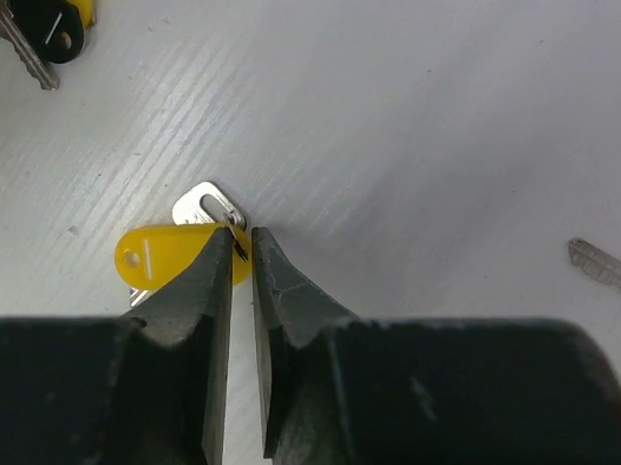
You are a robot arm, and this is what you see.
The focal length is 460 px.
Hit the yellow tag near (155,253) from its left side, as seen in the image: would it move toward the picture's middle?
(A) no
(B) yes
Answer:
B
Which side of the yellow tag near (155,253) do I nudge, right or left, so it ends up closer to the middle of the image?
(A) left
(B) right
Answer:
A
